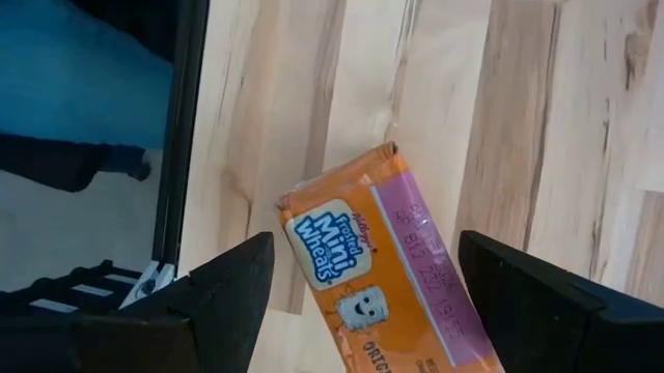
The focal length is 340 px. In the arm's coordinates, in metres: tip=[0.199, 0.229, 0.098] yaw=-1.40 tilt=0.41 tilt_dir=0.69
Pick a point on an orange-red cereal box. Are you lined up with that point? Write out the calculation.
Orange-red cereal box: at (386, 271)
Spot straight below the gripper: (370, 243)
Offset right in the picture ≈ 0.006 m
Offset up in the picture ≈ -0.005 m
Picture right, in the arm's axes = (cos(yaw), sin(yaw)) = (cos(-1.40), sin(-1.40)) = (0.170, -0.985)
Picture up, in the arm's axes = (-sin(yaw), cos(yaw)) = (0.985, 0.170)
Move = offset right × picture right + offset up × picture up = 0.006 × (0.170, -0.985) + (-0.005) × (0.985, 0.170) = (-0.004, -0.007) m
Target = tip + move = (0.199, 0.229) + (-0.004, -0.007) = (0.195, 0.222) m
Distance to move = √((-0.004)² + (-0.007)²) = 0.008 m
Lined up (within 0.02 m)? 0.008 < 0.02, so yes
